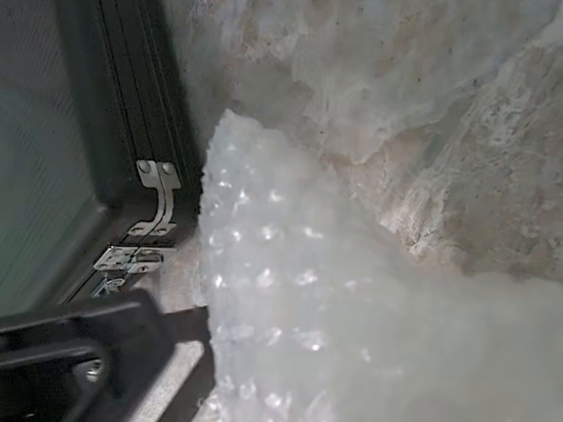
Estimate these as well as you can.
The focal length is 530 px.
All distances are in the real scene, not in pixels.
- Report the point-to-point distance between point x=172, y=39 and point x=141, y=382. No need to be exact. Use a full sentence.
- Point x=172, y=39 and point x=141, y=382 sit about 27 cm from each other.
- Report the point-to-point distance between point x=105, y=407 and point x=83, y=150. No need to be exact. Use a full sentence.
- Point x=105, y=407 and point x=83, y=150 sit about 19 cm from each other.
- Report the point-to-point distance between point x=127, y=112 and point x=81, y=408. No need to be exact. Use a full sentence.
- Point x=127, y=112 and point x=81, y=408 sit about 20 cm from each other.
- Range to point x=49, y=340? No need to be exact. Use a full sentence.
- From the lens, point x=49, y=340 is about 12 cm away.
